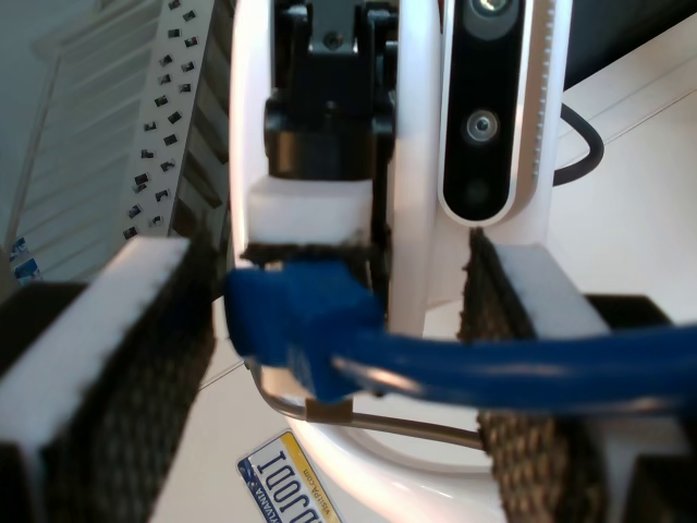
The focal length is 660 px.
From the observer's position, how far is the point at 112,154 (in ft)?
10.67

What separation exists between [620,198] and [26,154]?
303.0 cm

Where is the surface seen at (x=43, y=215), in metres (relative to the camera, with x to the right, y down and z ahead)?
(-1.561, -0.219, 3.330)

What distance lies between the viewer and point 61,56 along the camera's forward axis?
3.34 metres

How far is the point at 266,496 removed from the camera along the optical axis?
1393 millimetres

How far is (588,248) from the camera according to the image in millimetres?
1323

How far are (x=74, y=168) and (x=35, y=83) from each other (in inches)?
19.37

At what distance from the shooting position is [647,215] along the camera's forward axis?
127.4 cm

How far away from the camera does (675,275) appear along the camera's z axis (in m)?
1.26

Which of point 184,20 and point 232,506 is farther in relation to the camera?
point 184,20

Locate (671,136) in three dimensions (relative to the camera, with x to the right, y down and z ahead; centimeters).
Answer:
(59.3, -23.1, 125.9)

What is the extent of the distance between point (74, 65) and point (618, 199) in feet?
9.59

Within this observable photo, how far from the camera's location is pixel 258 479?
4.590ft

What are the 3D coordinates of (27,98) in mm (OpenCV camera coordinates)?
(-1658, -811, 3373)

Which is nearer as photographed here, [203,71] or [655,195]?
[655,195]

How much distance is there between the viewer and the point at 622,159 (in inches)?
50.44

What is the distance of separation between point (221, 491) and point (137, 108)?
2.34 meters

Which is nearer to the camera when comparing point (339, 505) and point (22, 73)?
point (339, 505)

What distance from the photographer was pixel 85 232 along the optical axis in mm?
3264

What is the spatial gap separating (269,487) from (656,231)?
0.93 metres

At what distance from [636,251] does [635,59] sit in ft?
1.19
